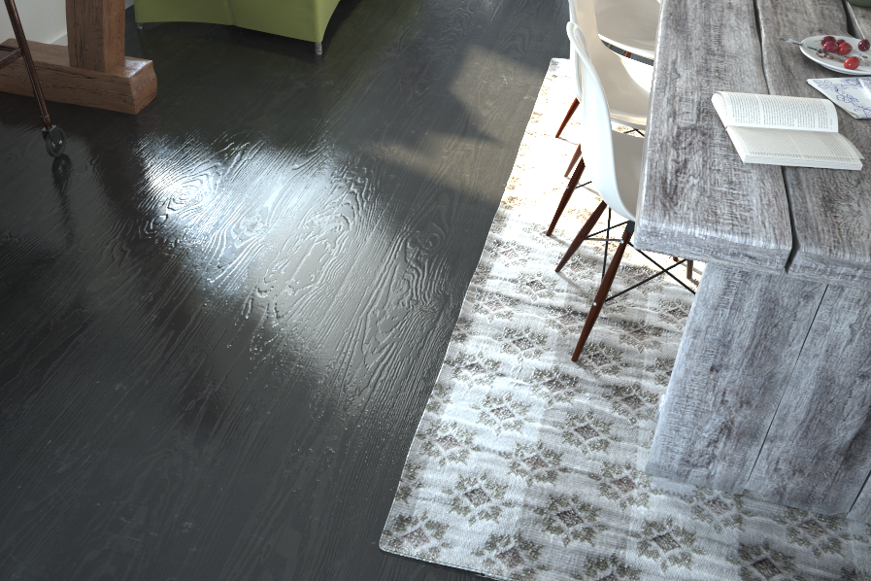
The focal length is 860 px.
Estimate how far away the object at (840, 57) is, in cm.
187.1
